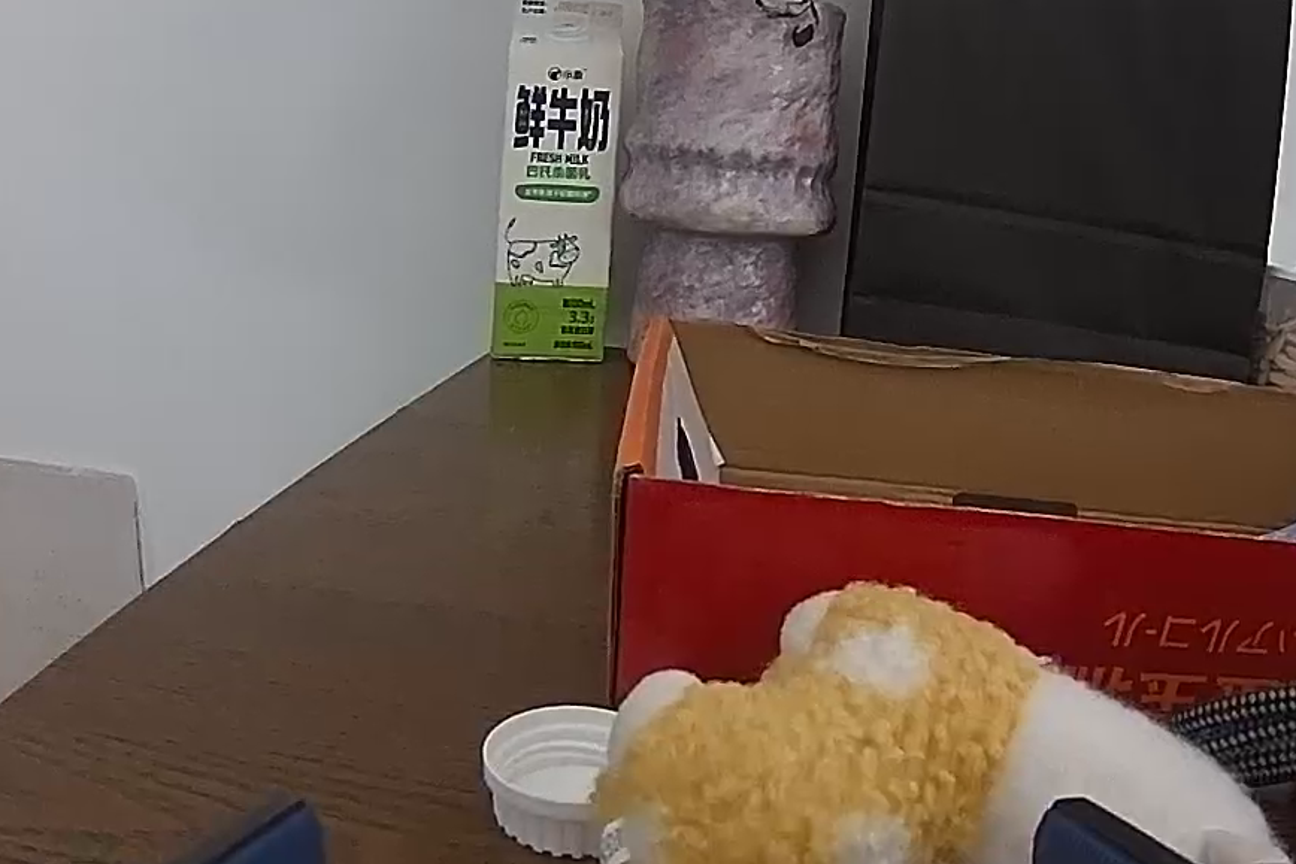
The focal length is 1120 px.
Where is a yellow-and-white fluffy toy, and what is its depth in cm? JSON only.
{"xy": [893, 763], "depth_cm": 19.3}
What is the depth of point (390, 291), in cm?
81.6
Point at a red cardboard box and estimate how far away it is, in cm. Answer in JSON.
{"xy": [727, 508], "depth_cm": 25.5}
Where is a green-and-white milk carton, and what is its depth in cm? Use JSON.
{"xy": [569, 42], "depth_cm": 64.9}
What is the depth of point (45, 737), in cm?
25.3
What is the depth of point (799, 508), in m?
0.25
